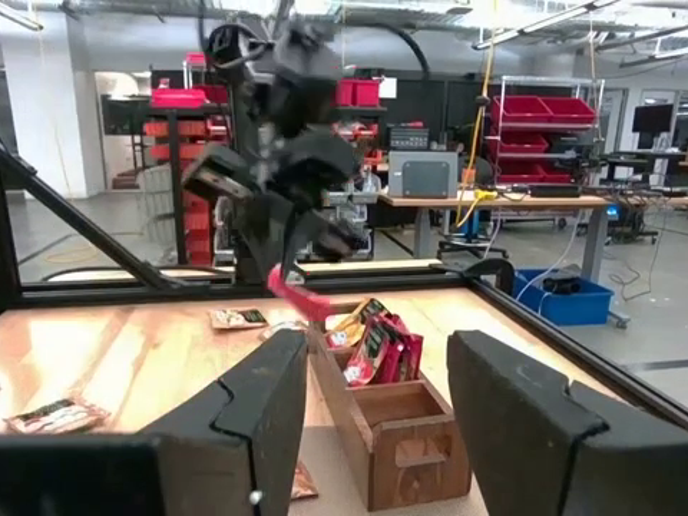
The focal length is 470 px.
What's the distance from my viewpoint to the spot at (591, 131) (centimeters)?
Around 357.6 cm.

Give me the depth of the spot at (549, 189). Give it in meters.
Around 2.666 m.

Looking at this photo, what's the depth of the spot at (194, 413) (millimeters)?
Around 62 mm.

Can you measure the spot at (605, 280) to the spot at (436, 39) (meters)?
Around 2.717 m.

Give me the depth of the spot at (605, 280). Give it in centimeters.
Around 374.9 cm.

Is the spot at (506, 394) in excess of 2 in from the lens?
Yes.

